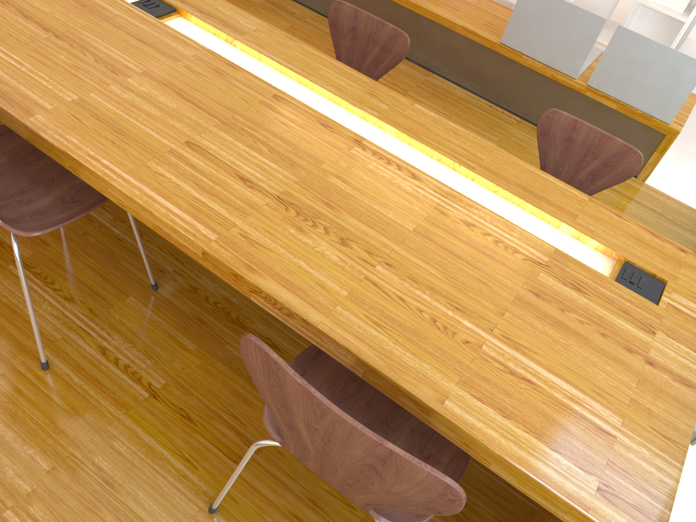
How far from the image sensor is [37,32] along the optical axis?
4.73 ft

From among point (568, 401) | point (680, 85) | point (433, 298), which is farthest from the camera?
point (680, 85)

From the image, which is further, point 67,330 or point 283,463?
point 67,330

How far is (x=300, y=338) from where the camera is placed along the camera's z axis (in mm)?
1728

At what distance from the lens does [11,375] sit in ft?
4.86

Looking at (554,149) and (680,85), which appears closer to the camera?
(554,149)

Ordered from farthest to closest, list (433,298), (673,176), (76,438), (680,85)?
1. (673,176)
2. (680,85)
3. (76,438)
4. (433,298)

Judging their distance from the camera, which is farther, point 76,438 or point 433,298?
point 76,438

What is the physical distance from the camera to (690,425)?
1021 millimetres

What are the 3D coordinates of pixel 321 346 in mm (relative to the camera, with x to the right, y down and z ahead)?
(-46, 146, 1030)

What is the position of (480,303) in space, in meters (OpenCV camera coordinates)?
(0.25, 0.08, 1.12)

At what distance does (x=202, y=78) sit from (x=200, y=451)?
896mm

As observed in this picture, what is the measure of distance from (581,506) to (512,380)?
0.21 meters

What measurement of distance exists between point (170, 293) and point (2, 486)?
0.63 metres

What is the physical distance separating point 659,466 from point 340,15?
208 centimetres

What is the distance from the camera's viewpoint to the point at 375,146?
1.40 m

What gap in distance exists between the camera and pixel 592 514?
34.4 inches

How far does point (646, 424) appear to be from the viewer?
1004mm

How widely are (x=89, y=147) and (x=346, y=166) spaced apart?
1.73 ft

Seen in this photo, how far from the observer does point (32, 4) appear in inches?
60.0

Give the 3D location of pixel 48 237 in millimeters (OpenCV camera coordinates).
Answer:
(-893, -70, 1797)

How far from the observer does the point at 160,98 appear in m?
1.36

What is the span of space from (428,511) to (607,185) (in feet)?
5.56
